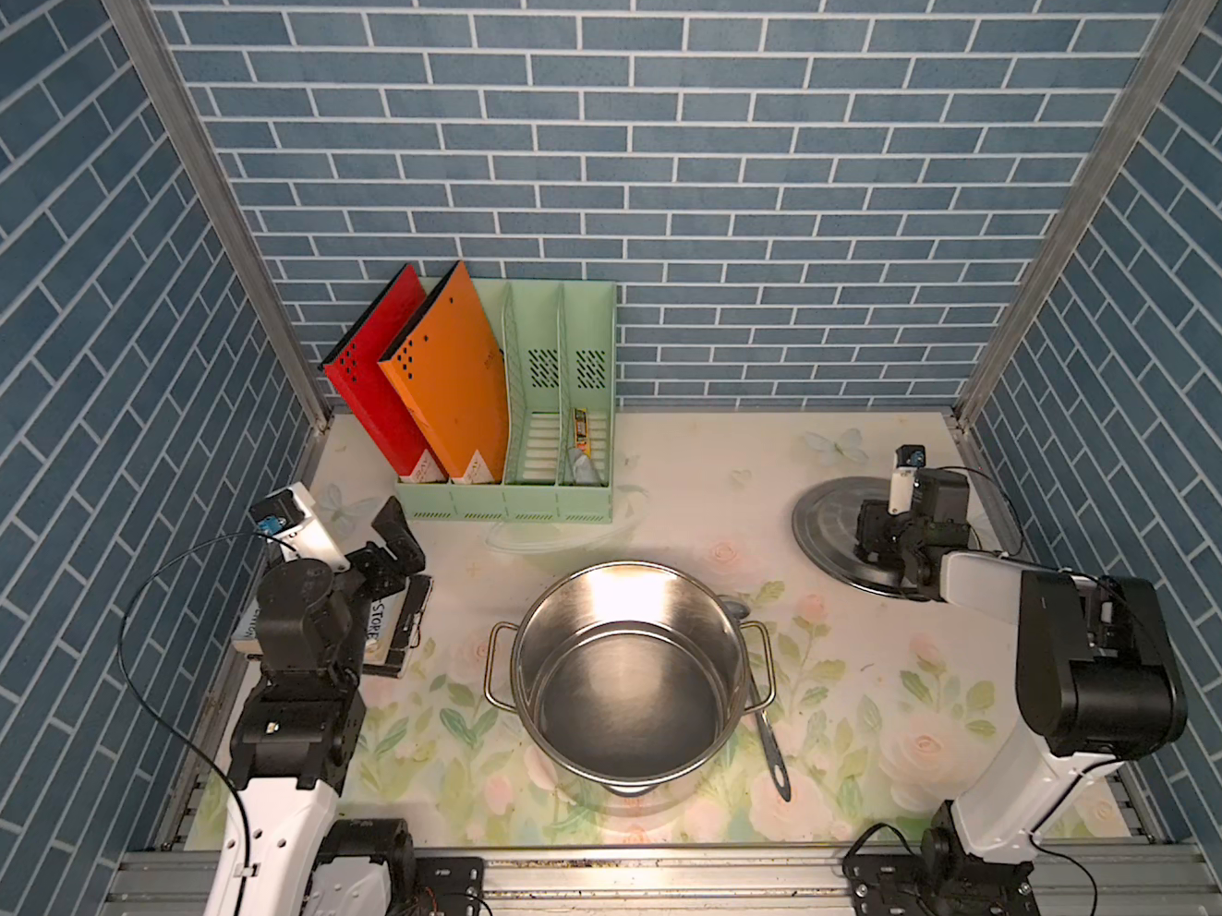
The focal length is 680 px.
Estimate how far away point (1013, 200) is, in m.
0.968
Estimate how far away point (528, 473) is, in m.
1.140
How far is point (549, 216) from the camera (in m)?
0.975
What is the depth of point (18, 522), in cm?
63.4
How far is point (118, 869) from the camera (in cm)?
76.4
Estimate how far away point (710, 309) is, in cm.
109.9
